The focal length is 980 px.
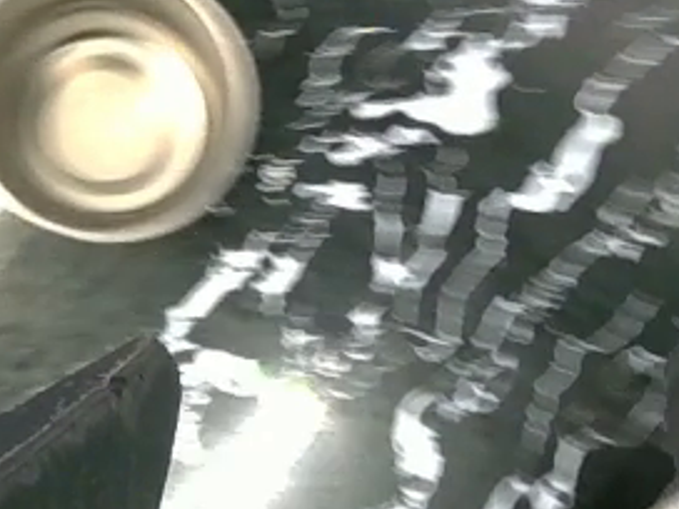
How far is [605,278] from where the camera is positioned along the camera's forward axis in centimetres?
39.6

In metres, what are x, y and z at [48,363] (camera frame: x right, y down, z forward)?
(-0.100, 0.038, 0.351)

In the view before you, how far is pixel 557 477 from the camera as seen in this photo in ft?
1.292

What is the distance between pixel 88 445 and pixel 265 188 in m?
0.257

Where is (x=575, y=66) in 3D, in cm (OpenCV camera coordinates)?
(9.7, -7.7, 39.1)

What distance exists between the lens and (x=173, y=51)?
0.327 metres

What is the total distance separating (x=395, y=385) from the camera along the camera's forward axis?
378mm

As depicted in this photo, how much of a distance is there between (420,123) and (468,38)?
0.130ft

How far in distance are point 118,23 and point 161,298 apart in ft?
0.323

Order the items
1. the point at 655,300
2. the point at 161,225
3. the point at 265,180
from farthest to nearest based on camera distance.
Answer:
the point at 655,300
the point at 265,180
the point at 161,225

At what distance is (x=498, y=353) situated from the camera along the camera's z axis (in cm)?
38.7

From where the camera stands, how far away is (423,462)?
381 mm

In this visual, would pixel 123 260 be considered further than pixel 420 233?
No

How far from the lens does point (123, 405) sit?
4.92 inches

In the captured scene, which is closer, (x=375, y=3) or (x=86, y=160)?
(x=86, y=160)

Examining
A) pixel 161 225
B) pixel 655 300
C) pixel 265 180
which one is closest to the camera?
pixel 161 225

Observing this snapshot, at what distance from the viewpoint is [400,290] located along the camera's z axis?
0.377 metres

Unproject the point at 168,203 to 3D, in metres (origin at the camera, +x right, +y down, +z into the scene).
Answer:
(-0.057, -0.017, 0.337)

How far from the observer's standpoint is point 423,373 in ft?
1.247

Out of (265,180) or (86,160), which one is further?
(265,180)

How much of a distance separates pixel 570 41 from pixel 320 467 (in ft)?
0.646

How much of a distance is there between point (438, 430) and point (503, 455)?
0.099 ft

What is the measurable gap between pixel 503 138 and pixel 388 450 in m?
0.131
